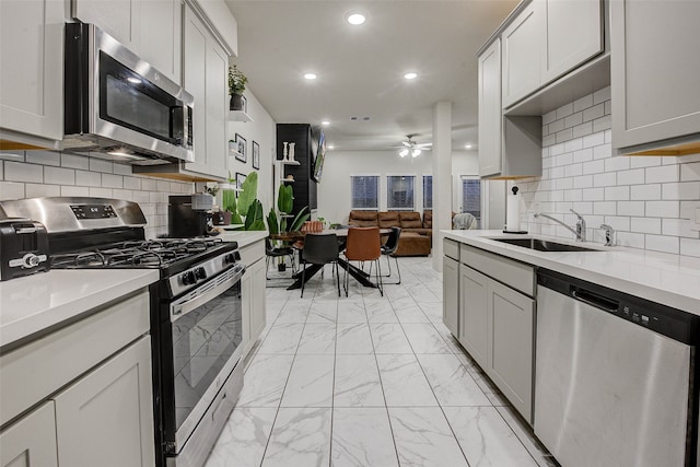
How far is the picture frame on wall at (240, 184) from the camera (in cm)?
476.2
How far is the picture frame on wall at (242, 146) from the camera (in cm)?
466.6
